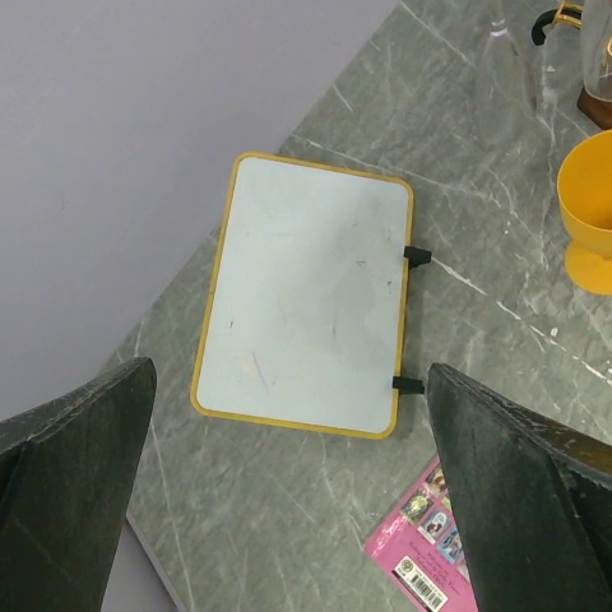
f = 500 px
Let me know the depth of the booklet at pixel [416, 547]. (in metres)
That's 0.492 m.
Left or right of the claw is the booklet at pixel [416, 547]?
For the booklet at pixel [416, 547], it's right.
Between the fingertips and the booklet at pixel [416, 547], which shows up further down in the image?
In the image, the booklet at pixel [416, 547] appears further down.
